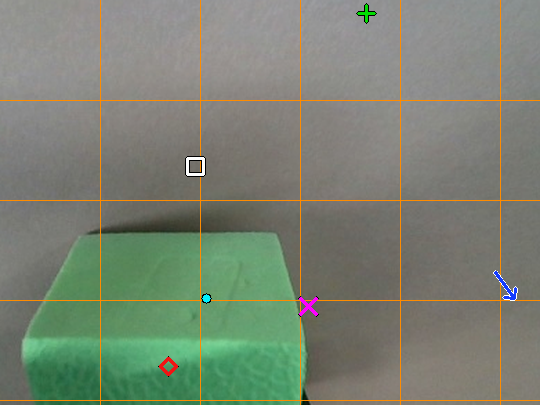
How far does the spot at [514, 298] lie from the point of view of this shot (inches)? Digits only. 7.2
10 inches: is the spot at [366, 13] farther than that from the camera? no
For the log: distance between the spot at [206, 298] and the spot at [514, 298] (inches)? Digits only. 4.3
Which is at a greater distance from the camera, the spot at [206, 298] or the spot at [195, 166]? spot at [195, 166]
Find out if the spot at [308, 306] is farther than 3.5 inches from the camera yes
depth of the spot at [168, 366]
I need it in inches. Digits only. 4.3
